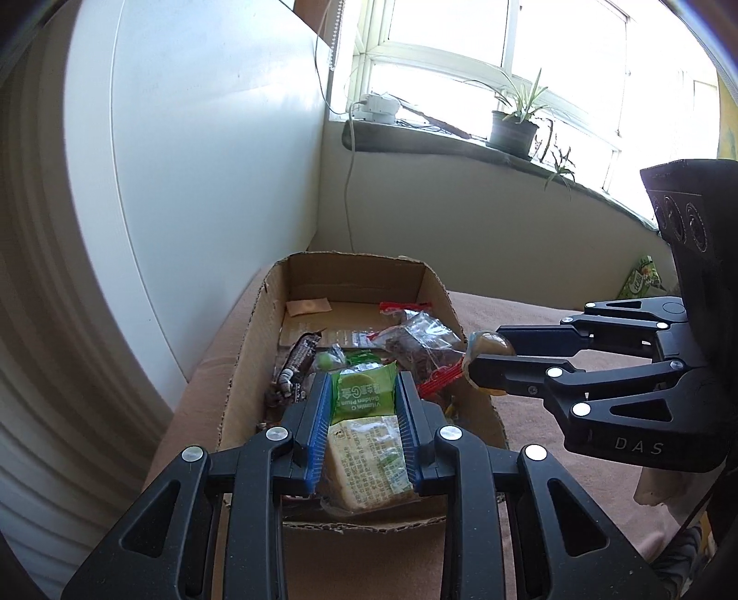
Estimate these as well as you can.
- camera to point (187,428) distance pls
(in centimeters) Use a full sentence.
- The z-distance from the camera to point (187,428) is 18.7 centimeters.
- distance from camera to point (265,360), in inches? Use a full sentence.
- In this image, the depth of point (265,360) is roughly 9.1 inches.
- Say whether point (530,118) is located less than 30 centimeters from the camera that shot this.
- nope
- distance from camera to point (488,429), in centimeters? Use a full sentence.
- Point (488,429) lies at roughly 16.9 centimeters from the camera.
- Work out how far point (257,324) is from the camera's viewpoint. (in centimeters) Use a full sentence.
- The z-distance from the camera to point (257,324) is 22.3 centimeters.
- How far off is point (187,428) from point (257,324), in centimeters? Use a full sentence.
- The estimated distance from point (187,428) to point (257,324) is 11.1 centimeters.
